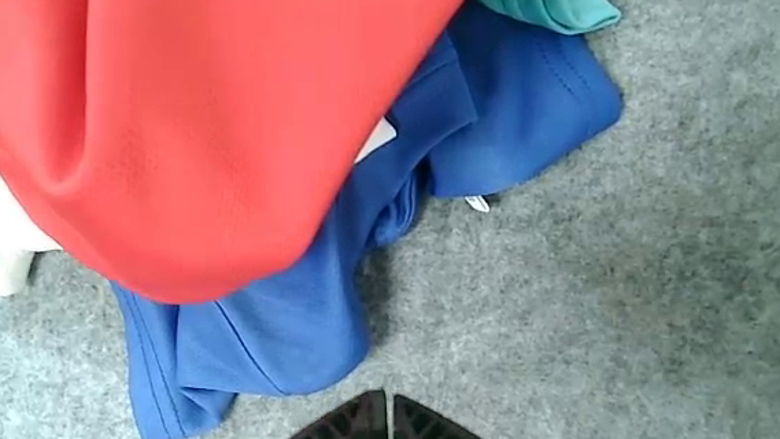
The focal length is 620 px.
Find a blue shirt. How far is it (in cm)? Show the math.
Pixel: (287, 316)
Opposite edges: (132, 408), (584, 45)
Size in pixels = √((584 - 132)² + (408 - 45)²) = 580 px
True size ≈ 21.8 cm
Distance = focal length × true size / size in pixels = 620 × 21.8 / 580 = 23.3 cm
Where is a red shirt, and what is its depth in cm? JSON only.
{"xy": [193, 111], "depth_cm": 11.8}
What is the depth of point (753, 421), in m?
0.213
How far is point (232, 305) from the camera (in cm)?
21.6
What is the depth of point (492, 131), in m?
0.203
